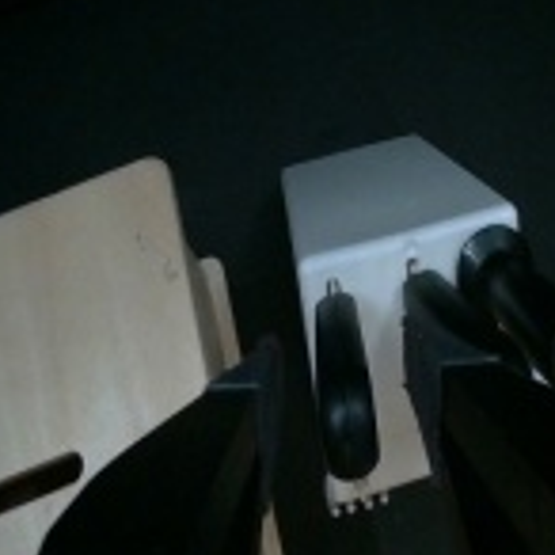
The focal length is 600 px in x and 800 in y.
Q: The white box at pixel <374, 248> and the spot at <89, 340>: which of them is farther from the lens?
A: The spot at <89, 340>
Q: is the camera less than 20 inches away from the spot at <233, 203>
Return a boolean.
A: True
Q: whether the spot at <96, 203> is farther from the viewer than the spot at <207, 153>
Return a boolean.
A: False
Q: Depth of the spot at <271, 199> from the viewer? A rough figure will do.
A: 13 inches
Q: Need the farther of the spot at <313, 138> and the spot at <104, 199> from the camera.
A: The spot at <313, 138>
